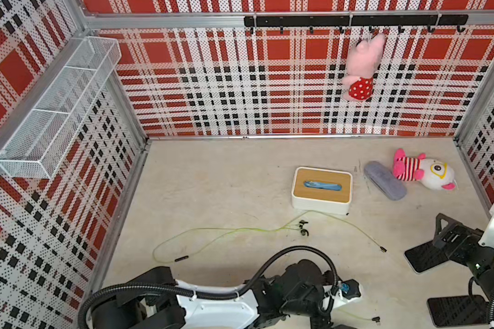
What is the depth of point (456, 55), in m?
1.03
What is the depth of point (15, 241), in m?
0.70
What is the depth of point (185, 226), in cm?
100.9
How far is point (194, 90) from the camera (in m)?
1.13
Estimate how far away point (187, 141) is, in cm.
127.4
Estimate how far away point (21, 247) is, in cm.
71.8
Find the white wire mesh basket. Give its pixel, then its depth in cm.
(36, 148), 69.5 cm
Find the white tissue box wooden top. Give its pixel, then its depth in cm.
(330, 191), 103.7 cm
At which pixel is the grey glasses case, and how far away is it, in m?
(380, 175), 1.086 m
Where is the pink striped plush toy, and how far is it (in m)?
(435, 175), 1.018 m
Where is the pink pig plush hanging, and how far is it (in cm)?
(363, 57), 92.6 cm
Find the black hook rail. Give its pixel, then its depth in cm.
(340, 22), 90.2 cm
